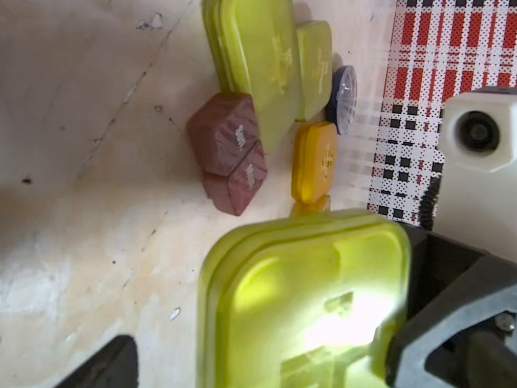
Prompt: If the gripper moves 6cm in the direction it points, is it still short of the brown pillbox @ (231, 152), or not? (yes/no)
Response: yes

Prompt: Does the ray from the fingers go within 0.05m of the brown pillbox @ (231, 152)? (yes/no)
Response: yes

